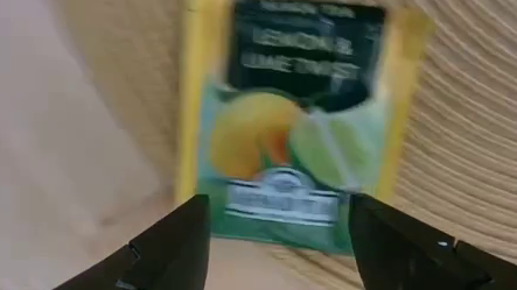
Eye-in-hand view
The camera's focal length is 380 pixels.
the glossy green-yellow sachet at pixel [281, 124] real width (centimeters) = 6.6
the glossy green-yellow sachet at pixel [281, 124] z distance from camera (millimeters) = 111
